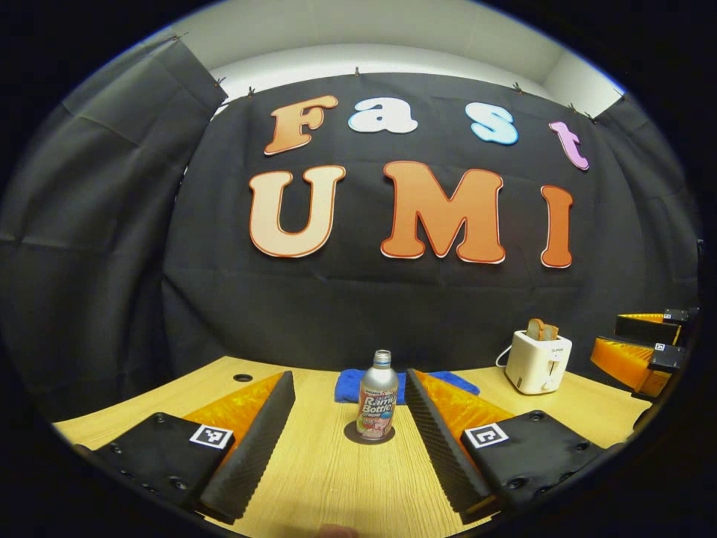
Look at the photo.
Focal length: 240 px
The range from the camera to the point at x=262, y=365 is 0.62 meters.
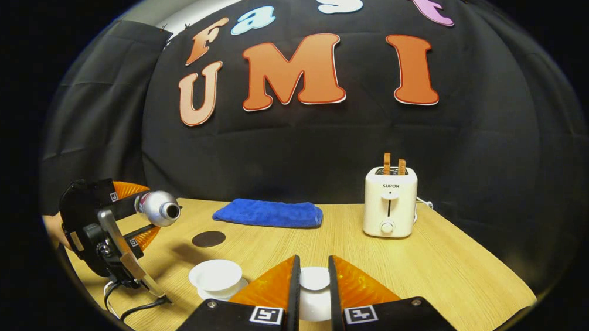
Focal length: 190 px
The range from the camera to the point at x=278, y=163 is 0.67 meters.
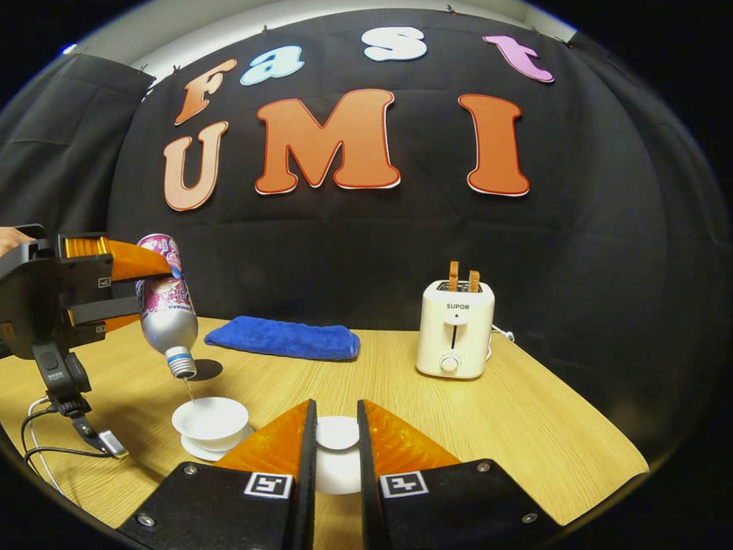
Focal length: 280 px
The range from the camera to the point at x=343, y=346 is 0.53 meters.
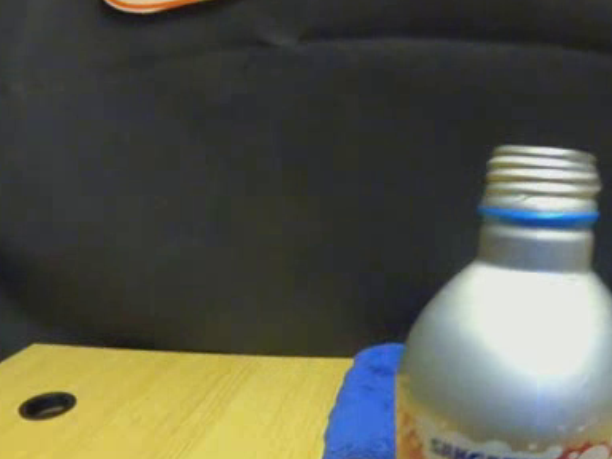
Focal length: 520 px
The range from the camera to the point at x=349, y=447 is 0.25 meters.
